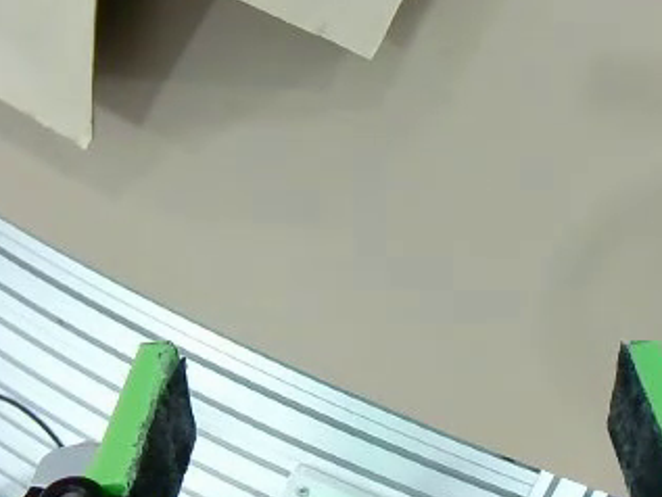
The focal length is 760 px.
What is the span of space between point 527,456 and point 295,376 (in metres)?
0.23

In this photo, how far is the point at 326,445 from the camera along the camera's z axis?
1.978 ft

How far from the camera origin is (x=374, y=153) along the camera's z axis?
40.0 centimetres

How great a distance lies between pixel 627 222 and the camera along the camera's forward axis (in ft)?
1.24

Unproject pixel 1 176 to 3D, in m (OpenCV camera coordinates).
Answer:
(-0.213, -0.041, 0.452)

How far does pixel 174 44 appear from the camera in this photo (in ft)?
1.35

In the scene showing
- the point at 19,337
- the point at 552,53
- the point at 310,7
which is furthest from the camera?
the point at 19,337

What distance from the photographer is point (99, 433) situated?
2.112ft

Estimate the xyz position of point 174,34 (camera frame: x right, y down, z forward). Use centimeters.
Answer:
(-9.1, -11.9, 41.1)

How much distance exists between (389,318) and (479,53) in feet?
0.50

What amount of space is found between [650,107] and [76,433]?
1.794 feet

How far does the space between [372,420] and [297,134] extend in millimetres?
276

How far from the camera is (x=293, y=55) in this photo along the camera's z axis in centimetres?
39.9

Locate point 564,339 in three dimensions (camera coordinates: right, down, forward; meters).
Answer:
(0.127, 0.052, 0.398)

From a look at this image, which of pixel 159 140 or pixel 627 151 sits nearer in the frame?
pixel 627 151

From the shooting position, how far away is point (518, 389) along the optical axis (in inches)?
16.10

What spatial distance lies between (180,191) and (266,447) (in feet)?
0.90

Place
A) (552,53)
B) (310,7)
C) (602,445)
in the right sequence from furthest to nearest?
(602,445) → (552,53) → (310,7)

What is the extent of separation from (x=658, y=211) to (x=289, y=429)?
1.160ft

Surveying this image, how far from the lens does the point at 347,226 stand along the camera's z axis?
410 millimetres

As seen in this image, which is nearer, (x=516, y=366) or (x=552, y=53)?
(x=552, y=53)

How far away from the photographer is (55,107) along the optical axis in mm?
384
